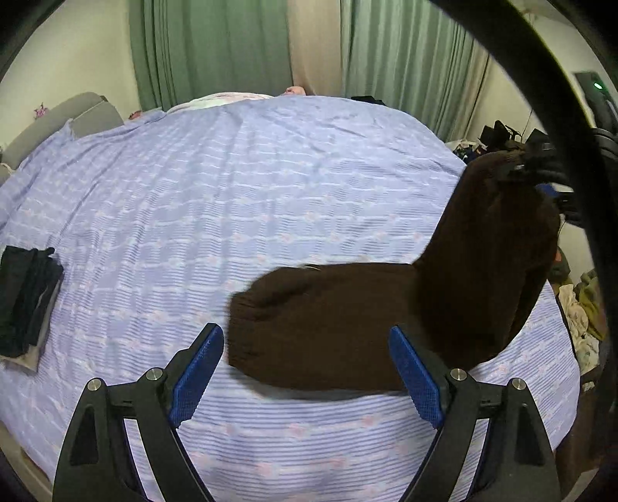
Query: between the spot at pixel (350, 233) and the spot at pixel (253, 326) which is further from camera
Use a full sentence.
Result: Depth comparison of the spot at pixel (350, 233) and the spot at pixel (253, 326): the farther is the spot at pixel (350, 233).
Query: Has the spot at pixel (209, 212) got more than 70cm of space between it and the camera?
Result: no
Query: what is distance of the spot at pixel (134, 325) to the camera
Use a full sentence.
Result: The distance from the camera to the spot at pixel (134, 325) is 25.3cm.
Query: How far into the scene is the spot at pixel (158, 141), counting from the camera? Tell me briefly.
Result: The spot at pixel (158, 141) sits 62.6cm from the camera.
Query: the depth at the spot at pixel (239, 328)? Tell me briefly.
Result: The camera depth at the spot at pixel (239, 328) is 25.4cm.
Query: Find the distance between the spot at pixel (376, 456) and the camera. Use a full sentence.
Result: The picture puts the spot at pixel (376, 456) at a depth of 18.0cm.
